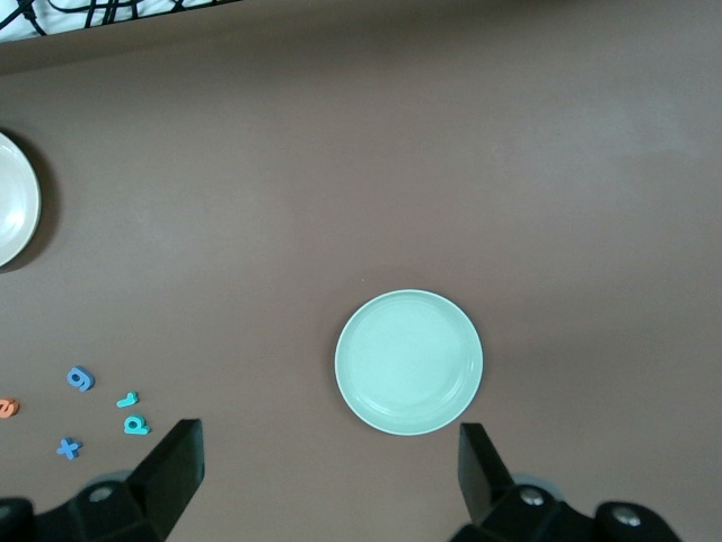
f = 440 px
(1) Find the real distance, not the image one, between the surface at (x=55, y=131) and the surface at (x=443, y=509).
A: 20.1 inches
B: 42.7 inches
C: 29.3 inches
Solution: C: 29.3 inches
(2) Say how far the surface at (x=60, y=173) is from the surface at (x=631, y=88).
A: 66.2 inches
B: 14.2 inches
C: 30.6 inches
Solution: C: 30.6 inches
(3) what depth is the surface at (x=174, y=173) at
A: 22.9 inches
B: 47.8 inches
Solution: A: 22.9 inches
